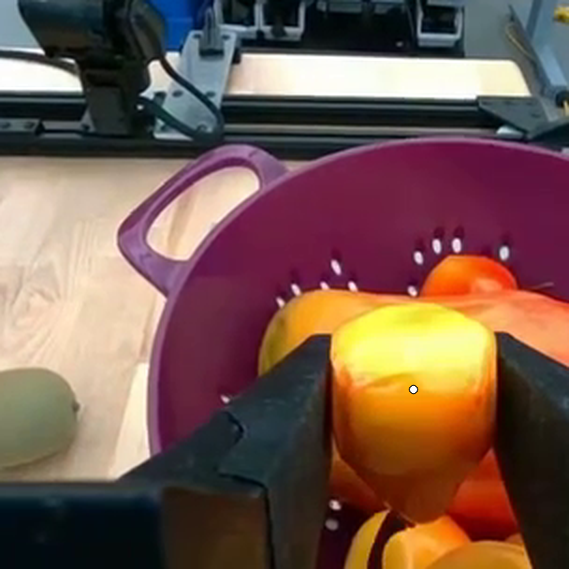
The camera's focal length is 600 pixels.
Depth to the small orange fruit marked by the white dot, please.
87 millimetres
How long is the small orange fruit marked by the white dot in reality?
36 millimetres
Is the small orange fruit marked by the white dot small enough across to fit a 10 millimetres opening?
no
